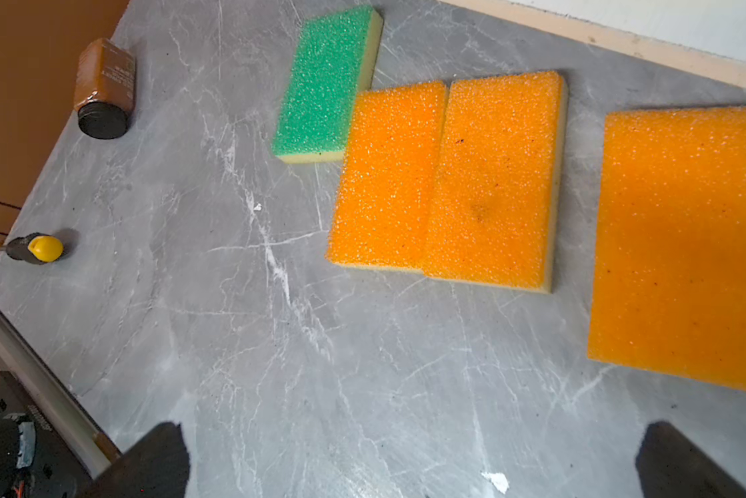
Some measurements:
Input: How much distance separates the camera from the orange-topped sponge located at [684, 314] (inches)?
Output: approximately 7.5 in
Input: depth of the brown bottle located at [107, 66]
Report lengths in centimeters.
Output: approximately 49.7 cm
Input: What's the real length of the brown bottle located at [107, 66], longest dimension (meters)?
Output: approximately 0.109 m
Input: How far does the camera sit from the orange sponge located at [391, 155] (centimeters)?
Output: approximately 28.8 cm
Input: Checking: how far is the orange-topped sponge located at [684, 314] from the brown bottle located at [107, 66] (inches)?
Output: approximately 22.8 in
